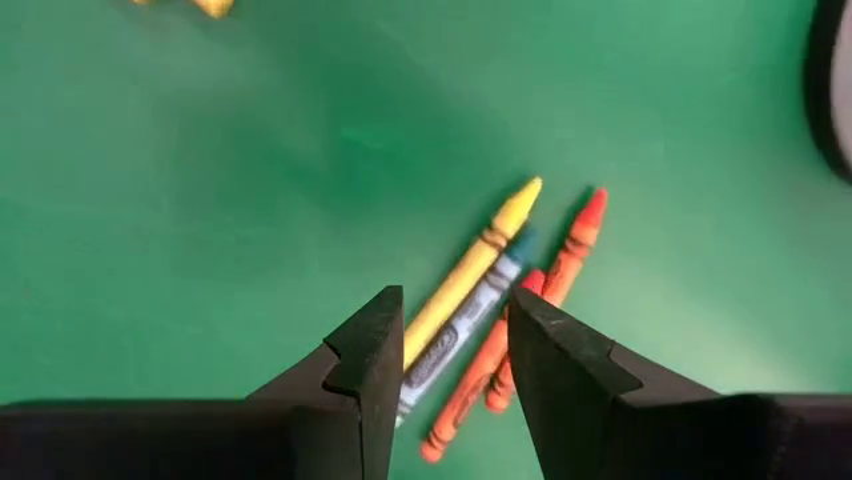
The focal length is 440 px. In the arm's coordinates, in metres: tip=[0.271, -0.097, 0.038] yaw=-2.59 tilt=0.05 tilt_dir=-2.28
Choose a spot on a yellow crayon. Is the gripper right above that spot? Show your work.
Yellow crayon: pixel (510, 219)
Going straight down, the gripper lands at: (445, 245)
Error right in the image ≈ 0.022 m
Error up in the image ≈ 0.010 m
Image right, in the arm's axes = (cos(yaw), sin(yaw)) = (cos(-2.59), sin(-2.59)) = (-0.852, -0.524)
Image up, in the arm's axes = (-sin(yaw), cos(yaw)) = (0.524, -0.852)
Move = error right * image right + error up * image up = 0.022 * (-0.852, -0.524) + 0.010 * (0.524, -0.852) = (-0.014, -0.020) m
Goal = tip + move = (0.271, -0.097) + (-0.014, -0.020) = (0.257, -0.117) m
Distance to move = sqrt((-0.014)^2 + (-0.020)^2) = 0.024 m
Lined up (within 0.02 m)? 0.024 >= 0.02, so no
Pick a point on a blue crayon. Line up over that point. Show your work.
Blue crayon: pixel (481, 304)
Going straight down, the gripper lands at: (445, 245)
Error right in the image ≈ 0.013 m
Error up in the image ≈ -0.021 m
Image right, in the arm's axes = (cos(yaw), sin(yaw)) = (cos(-2.59), sin(-2.59)) = (-0.852, -0.524)
Image up, in the arm's axes = (-sin(yaw), cos(yaw)) = (0.524, -0.852)
Move = error right * image right + error up * image up = 0.013 * (-0.852, -0.524) + (-0.021) * (0.524, -0.852) = (-0.022, 0.011) m
Goal = tip + move = (0.271, -0.097) + (-0.022, 0.011) = (0.249, -0.086) m
Distance to move = sqrt((-0.022)^2 + 0.011^2) = 0.025 m
Lined up before moving (within 0.02 m)? 0.025 >= 0.02, so no
